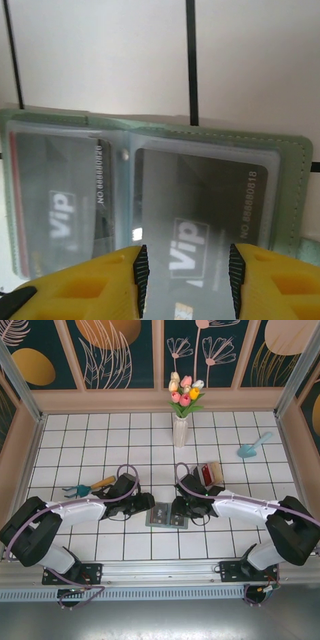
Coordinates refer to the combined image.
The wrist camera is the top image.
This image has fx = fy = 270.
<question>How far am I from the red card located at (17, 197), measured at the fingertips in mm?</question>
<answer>106 mm</answer>
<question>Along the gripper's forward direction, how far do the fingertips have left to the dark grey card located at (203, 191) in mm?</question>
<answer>23 mm</answer>
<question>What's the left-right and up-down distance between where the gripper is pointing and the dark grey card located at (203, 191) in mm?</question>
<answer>6 mm to the right, then 13 mm up</answer>
